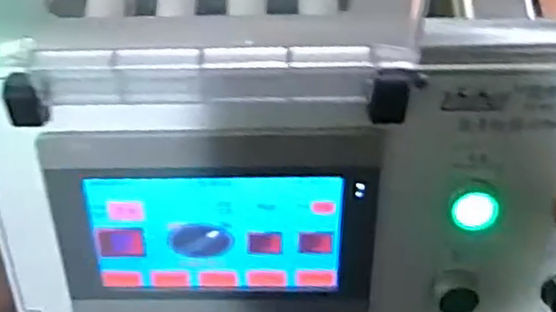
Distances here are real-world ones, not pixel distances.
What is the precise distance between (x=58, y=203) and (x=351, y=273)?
18.9 cm

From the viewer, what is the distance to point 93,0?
795mm

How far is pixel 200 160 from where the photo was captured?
398 mm

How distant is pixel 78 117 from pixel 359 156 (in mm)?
162

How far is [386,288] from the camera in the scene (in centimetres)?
44.6

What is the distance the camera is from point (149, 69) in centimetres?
34.7

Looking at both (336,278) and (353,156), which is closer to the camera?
(353,156)

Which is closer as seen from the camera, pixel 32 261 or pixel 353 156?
pixel 353 156

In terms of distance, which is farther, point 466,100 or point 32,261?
point 32,261

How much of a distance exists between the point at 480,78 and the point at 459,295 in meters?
0.142

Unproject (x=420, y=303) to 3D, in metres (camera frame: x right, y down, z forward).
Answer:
(0.094, 0.099, 0.457)

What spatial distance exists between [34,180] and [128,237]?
6.7cm

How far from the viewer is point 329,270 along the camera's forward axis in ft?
1.439

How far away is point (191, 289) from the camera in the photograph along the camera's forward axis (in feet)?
1.460

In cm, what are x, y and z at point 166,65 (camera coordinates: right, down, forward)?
(-5.7, -4.6, 34.8)

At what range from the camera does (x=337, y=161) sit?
39.8 centimetres

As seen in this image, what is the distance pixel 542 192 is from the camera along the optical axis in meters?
0.418

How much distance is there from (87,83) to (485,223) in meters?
0.242

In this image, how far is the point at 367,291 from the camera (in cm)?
44.7

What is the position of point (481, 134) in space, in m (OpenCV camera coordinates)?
(0.115, -0.012, 0.394)

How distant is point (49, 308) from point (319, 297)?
184 mm
